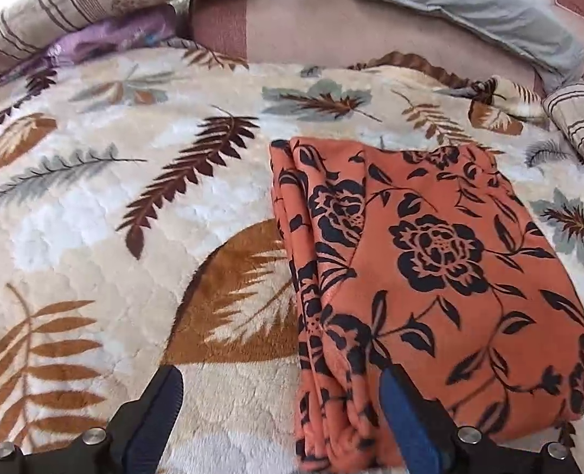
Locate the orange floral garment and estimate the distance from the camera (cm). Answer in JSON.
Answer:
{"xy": [432, 283], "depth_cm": 18.3}

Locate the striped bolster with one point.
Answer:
(94, 1)

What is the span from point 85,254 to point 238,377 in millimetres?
151

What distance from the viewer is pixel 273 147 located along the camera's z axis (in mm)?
270

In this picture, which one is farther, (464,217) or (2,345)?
(464,217)

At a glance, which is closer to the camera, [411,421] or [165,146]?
[411,421]

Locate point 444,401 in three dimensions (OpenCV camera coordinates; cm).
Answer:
(7.2, 7.4, 13.0)

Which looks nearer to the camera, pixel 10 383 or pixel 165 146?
pixel 10 383

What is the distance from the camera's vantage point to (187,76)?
1.424ft

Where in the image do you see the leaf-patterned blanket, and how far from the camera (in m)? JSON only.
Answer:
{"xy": [75, 256], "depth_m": 0.216}

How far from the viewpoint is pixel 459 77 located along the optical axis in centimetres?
49.7

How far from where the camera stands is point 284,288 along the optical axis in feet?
0.725

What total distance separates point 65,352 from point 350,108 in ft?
1.360

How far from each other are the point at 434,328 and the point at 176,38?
0.572m

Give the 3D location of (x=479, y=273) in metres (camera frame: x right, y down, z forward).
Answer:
(0.125, 0.021, 0.195)

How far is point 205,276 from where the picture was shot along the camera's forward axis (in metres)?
0.221

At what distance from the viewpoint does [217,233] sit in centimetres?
24.8

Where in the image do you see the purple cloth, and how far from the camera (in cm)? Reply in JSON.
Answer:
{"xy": [105, 37], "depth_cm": 38.4}

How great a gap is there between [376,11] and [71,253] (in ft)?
1.915

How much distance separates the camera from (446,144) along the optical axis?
1.285 ft

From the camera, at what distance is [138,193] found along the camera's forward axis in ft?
0.878
